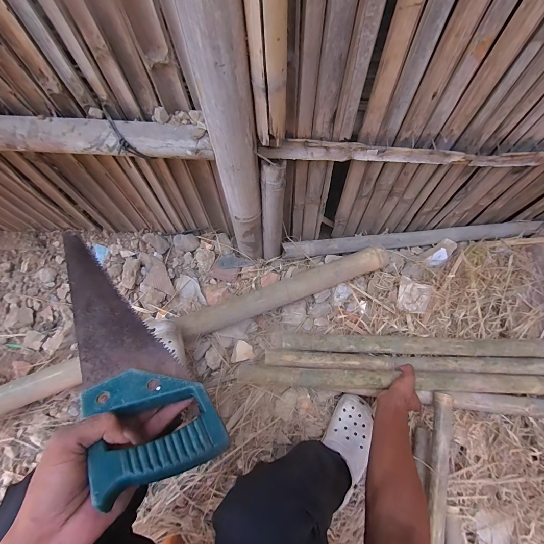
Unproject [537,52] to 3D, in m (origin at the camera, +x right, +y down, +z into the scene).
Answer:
(0.382, -0.315, 0.409)

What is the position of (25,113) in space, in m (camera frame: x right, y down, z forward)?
(-0.416, -0.268, 0.480)

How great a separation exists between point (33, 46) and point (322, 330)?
771 mm

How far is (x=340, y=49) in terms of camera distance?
1.289ft

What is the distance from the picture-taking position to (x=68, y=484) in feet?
0.707

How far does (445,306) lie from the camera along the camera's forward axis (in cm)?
72.7

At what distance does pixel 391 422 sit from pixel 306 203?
1.603ft

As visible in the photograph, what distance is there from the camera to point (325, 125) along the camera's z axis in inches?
19.70

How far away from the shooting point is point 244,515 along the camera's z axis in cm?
31.7

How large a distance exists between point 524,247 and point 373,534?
2.801ft

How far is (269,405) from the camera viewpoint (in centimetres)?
71.4

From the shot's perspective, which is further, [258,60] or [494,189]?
[494,189]

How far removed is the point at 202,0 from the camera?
0.955 feet

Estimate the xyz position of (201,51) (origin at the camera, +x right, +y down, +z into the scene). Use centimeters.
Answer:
(-8.2, -25.9, 33.5)

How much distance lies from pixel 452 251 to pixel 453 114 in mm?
429

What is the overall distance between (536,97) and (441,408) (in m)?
0.595

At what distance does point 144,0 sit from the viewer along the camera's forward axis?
35.2cm

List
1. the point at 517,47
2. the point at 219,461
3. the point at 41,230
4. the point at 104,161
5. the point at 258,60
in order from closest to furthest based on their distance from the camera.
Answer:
the point at 258,60, the point at 517,47, the point at 104,161, the point at 219,461, the point at 41,230

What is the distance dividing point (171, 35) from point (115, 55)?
9.0 cm

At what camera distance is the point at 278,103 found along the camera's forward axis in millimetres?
409

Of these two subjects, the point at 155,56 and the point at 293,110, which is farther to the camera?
the point at 293,110

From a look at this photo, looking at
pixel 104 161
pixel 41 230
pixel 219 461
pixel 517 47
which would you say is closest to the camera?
pixel 517 47
